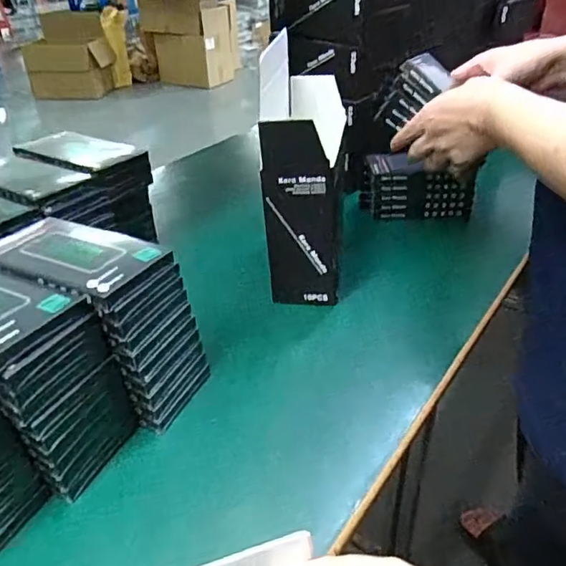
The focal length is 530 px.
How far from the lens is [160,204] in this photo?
0.647m

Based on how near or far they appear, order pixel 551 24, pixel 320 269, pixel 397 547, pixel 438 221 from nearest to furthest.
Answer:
pixel 320 269
pixel 438 221
pixel 397 547
pixel 551 24

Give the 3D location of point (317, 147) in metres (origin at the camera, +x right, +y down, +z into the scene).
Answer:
(0.030, -0.119, 0.469)

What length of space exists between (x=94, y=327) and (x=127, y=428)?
9.3cm

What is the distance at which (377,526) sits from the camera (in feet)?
2.750

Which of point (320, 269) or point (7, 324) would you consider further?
point (320, 269)

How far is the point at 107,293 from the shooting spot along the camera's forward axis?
0.366 m

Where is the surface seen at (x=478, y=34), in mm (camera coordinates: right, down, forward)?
(348, -444, 951)

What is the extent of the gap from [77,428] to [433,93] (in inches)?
18.45

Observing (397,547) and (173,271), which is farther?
(397,547)

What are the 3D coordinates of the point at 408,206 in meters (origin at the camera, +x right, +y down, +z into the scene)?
(0.164, -0.100, 0.700)

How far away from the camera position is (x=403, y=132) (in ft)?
1.944

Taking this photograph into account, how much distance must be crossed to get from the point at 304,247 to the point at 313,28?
1.106 feet

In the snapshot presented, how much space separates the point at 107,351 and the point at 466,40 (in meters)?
0.835

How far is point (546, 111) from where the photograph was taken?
404 mm

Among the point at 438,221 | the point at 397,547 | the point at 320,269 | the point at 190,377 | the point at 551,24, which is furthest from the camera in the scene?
the point at 551,24

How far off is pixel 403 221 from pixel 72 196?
16.07 inches

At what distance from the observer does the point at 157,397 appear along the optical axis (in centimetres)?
42.4

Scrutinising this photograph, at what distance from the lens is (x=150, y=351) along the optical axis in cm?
41.2

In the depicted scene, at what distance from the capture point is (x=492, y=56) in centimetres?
61.4

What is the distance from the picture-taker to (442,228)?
70.9 cm

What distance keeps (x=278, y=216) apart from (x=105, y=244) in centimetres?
16.8
